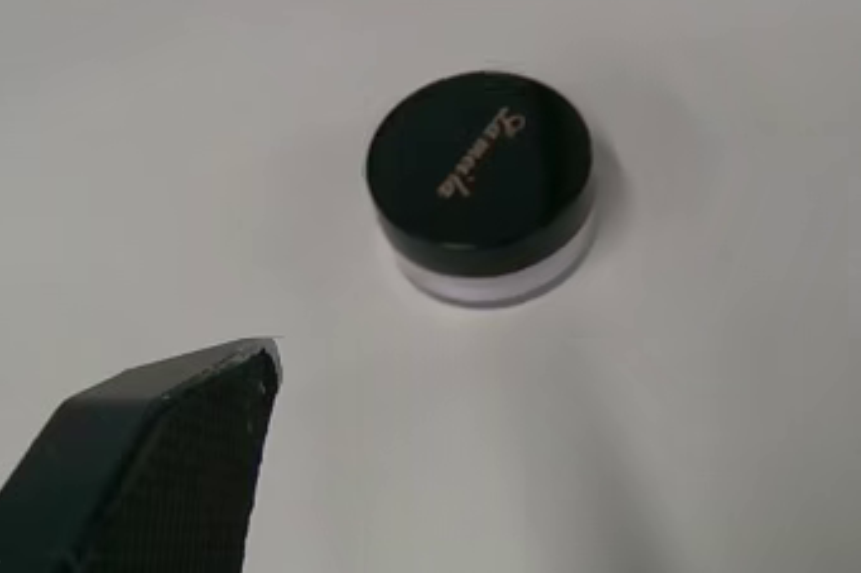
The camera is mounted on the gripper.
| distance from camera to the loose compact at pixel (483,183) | 23.7 cm |
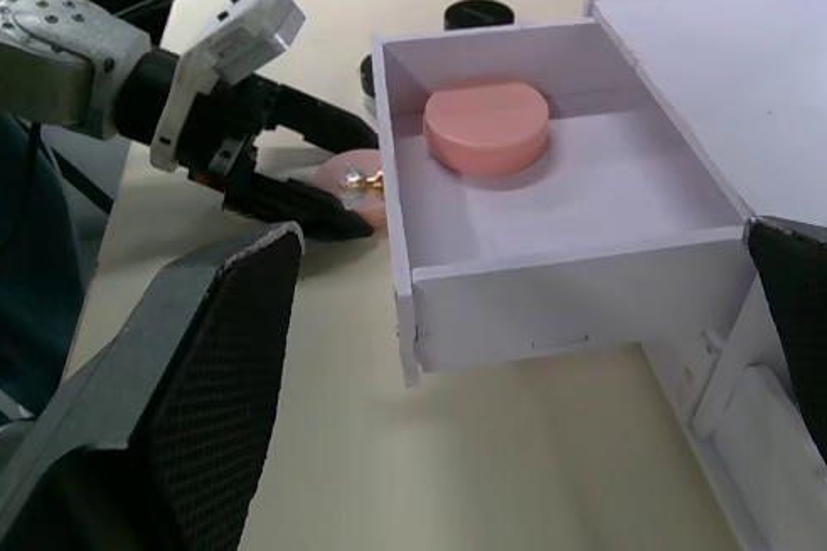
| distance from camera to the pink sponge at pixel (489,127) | 27.1 cm |
